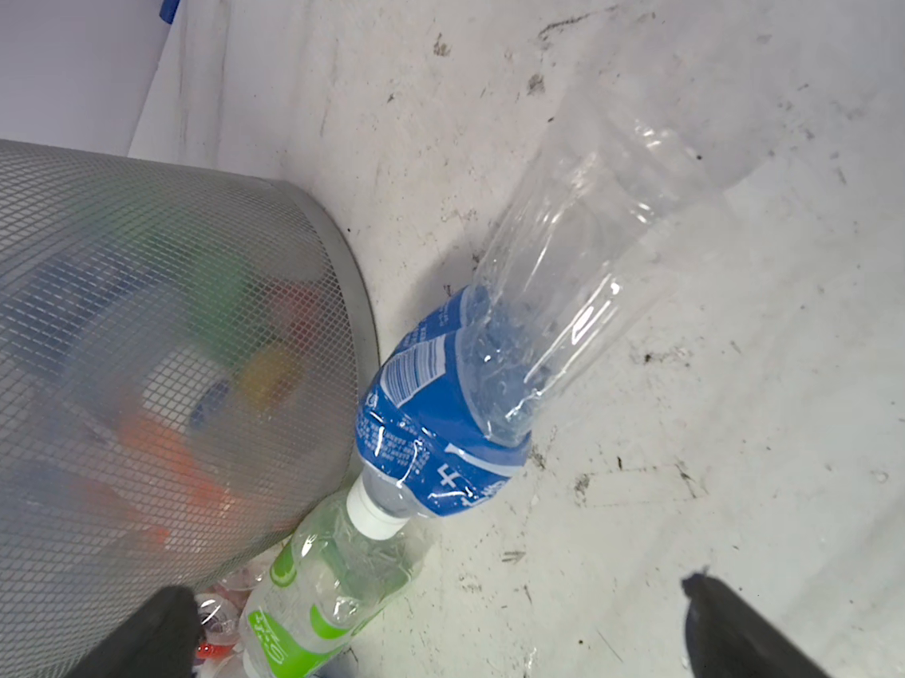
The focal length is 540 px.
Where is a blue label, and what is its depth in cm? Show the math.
Location: (424, 444)
Endpoints: (398, 345), (473, 506)
Span in the image = sqrt((473 - 398)**2 + (506 - 345)**2) = 178 px
Actual span ~ 6.9 cm
Distance from the camera = focal length * actual span / span in the image = 540 * 6.9 / 178 = 20.9 cm
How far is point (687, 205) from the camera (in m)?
0.188
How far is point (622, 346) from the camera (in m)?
0.208
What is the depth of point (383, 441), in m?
0.220
